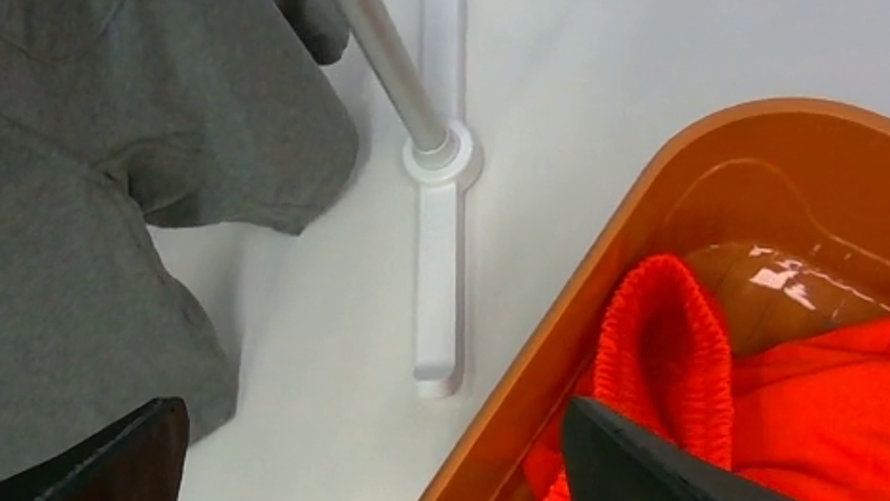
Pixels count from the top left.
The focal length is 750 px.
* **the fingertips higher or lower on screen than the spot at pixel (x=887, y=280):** lower
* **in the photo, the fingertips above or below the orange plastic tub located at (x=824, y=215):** below
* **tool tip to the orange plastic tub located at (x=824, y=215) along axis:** 0.228 m
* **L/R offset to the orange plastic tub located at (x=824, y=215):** 0.253 m to the right
